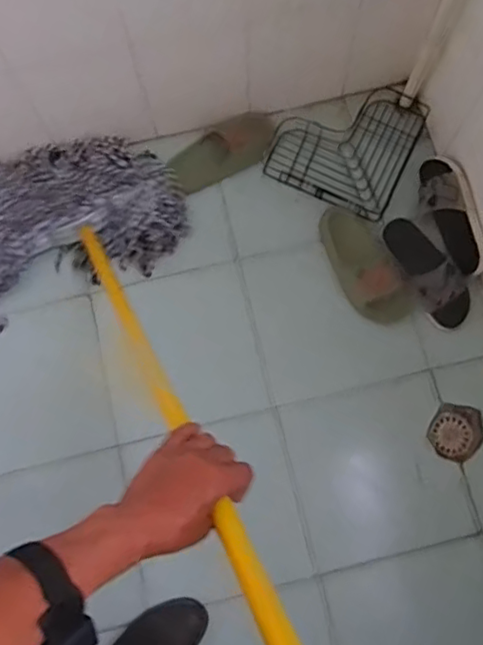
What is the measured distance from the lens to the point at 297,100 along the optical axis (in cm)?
125.4

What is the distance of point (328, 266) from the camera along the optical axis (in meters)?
1.179

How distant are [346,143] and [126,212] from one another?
18.43 inches

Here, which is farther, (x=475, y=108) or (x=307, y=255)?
(x=307, y=255)

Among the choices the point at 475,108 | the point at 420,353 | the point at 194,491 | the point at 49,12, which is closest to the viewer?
the point at 194,491

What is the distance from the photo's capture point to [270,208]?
1.248 m

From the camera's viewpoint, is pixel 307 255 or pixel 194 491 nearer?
pixel 194 491

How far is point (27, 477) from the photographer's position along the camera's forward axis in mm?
1137

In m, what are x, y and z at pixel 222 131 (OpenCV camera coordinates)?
(-0.038, -0.384, 1.245)

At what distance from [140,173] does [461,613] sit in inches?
39.05

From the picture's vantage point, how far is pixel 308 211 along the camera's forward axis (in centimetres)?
124.5

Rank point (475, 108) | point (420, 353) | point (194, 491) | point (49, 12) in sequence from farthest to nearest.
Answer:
point (420, 353), point (475, 108), point (49, 12), point (194, 491)

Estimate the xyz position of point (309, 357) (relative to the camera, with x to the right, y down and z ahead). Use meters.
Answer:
(0.137, 0.069, 1.240)

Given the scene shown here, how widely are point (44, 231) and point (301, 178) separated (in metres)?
0.519

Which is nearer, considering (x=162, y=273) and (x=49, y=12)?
(x=49, y=12)

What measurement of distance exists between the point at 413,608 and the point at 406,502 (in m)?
0.183

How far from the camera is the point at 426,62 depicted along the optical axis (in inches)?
45.13

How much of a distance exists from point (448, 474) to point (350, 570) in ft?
0.780

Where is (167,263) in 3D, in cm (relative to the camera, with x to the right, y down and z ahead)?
(-14.5, -11.5, 121.6)

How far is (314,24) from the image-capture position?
109.4 centimetres

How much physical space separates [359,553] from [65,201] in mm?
846

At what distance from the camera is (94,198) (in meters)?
1.198

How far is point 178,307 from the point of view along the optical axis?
1.238 m
